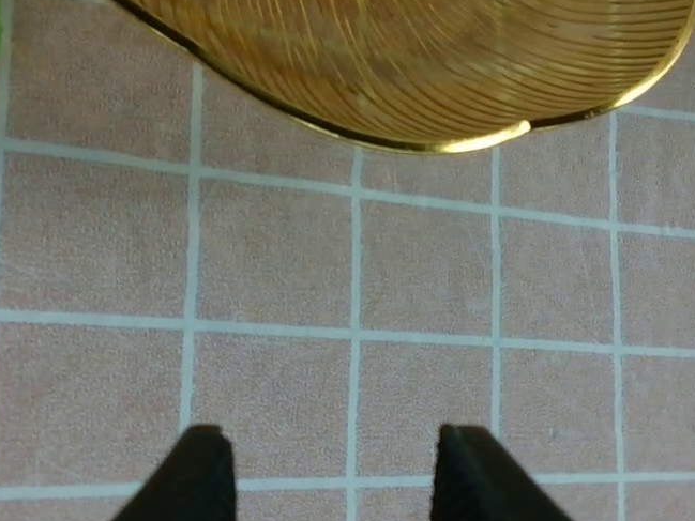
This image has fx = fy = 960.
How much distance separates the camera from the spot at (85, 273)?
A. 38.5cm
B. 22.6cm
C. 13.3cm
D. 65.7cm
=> B
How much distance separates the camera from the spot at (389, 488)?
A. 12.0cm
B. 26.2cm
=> B
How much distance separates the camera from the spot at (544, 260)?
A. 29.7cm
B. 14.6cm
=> A
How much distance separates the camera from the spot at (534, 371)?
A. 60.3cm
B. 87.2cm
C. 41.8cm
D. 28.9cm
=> D
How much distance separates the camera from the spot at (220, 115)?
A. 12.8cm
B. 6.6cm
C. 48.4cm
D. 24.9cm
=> D
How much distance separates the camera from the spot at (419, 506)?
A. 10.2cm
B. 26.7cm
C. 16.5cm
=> B
